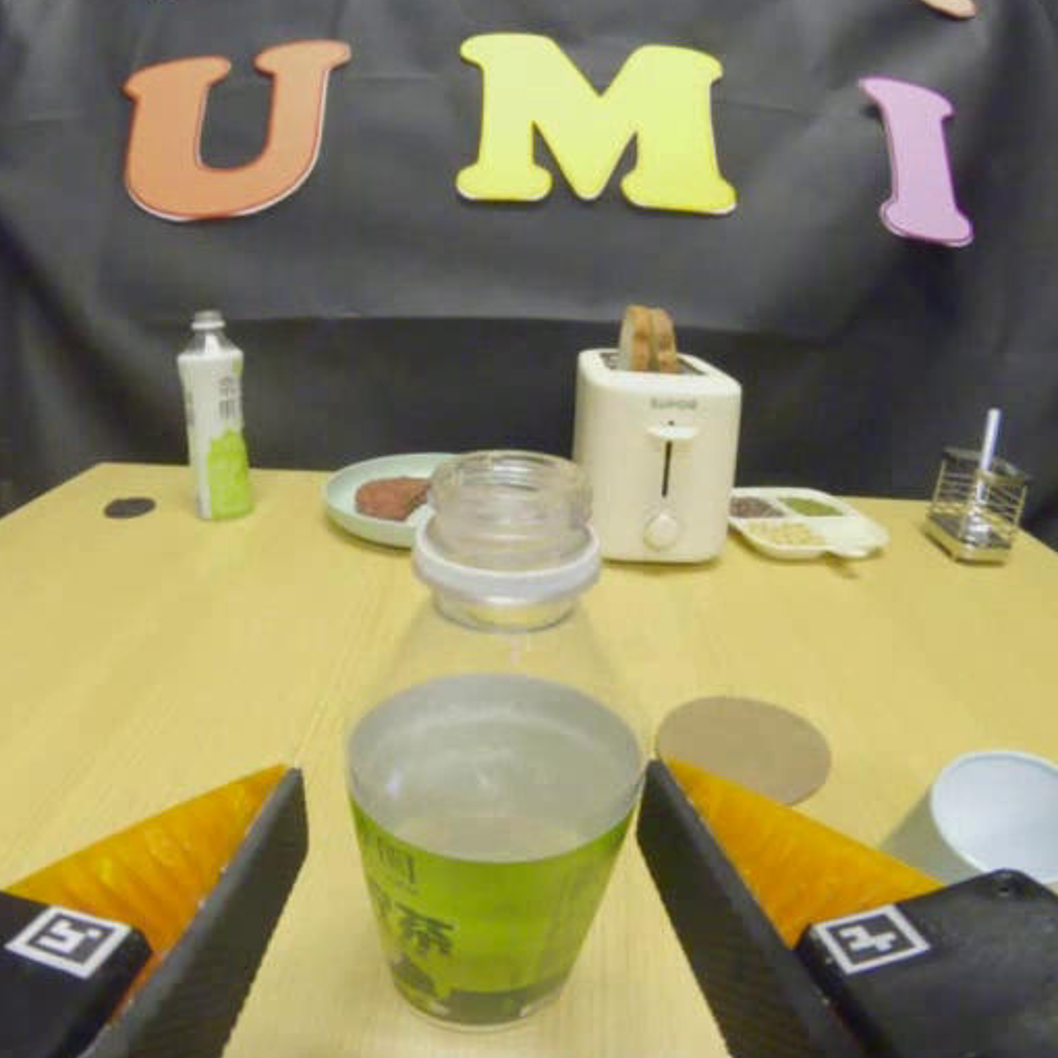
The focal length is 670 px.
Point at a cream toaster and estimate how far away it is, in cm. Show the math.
Location: (658, 451)
Edge pixels: (573, 452), (733, 461)
Size in pixels = √((733 - 573)² + (461 - 452)²) = 160 px
Real size ≈ 12.3 cm
Distance = focal length · real size / size in pixels = 670 · 12.3 / 160 = 51.5 cm
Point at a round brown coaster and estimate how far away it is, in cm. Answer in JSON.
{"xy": [743, 747], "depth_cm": 28.5}
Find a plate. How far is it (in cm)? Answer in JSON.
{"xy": [355, 521], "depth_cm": 54.6}
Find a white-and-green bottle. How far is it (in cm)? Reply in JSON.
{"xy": [212, 420], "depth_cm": 54.9}
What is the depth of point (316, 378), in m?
0.76
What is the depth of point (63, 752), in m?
0.26
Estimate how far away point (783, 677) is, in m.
0.35
